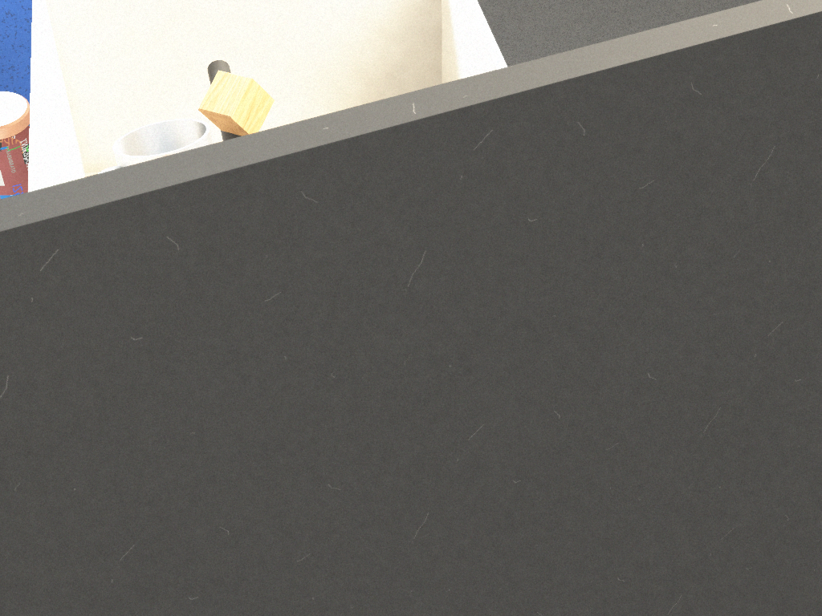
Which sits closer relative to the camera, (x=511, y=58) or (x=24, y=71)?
(x=24, y=71)

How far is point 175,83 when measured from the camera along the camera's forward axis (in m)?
1.348

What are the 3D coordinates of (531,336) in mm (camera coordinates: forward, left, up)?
(680, -61, -14)

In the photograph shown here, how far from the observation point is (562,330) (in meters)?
0.687

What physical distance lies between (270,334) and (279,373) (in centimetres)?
2.6

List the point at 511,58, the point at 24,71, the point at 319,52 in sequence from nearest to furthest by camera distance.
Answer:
the point at 319,52 → the point at 24,71 → the point at 511,58

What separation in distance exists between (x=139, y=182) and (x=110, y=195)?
13 millimetres

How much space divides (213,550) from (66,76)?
766mm

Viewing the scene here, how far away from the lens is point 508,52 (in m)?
3.008

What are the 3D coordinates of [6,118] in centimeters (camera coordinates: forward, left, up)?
(124.8, 37.8, 17.7)

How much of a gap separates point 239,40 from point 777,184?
0.766 metres

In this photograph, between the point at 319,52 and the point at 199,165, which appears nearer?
the point at 199,165

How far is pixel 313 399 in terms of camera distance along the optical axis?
0.642 m

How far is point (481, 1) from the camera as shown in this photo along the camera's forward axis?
317.4 centimetres

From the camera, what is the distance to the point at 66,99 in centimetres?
131.9

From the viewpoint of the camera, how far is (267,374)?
619mm

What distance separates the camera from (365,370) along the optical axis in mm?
644

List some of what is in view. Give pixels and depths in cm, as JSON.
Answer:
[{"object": "cube", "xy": [236, 103], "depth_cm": 117.7}]
